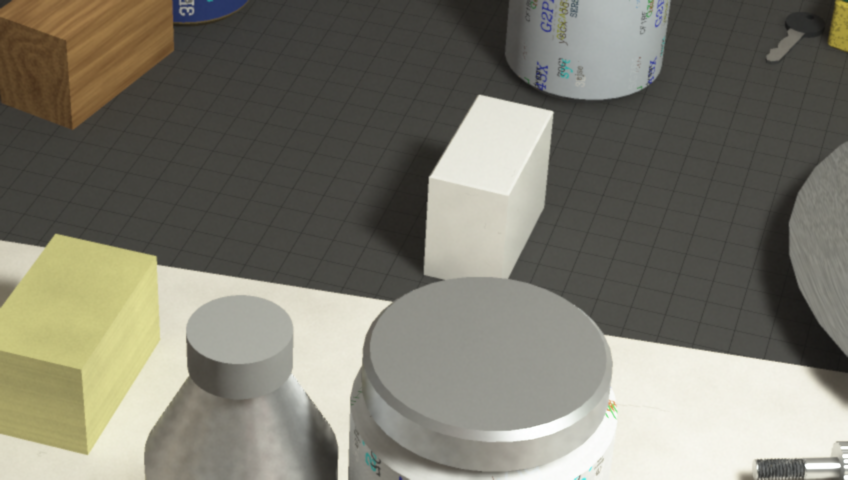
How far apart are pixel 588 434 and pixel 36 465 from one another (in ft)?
0.85

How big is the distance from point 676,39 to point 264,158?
0.734 ft

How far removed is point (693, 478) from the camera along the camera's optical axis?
0.76 m

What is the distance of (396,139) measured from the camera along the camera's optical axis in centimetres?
92.2

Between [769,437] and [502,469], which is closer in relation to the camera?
[502,469]

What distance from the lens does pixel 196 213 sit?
0.87m

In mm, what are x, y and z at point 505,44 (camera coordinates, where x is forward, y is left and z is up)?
(990, -39, 94)

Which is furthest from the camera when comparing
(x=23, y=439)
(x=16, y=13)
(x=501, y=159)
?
(x=16, y=13)

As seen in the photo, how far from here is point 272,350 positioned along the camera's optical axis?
22.35 inches

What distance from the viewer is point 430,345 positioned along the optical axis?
57.8cm

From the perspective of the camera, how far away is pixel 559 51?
93.2 centimetres

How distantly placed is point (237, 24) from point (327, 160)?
0.397 ft

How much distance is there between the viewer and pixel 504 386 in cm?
56.6

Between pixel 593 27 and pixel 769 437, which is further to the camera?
pixel 593 27

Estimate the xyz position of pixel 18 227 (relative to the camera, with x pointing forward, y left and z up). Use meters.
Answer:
(0.859, 0.170, 0.005)

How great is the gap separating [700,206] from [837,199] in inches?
2.36

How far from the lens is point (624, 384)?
2.612 ft
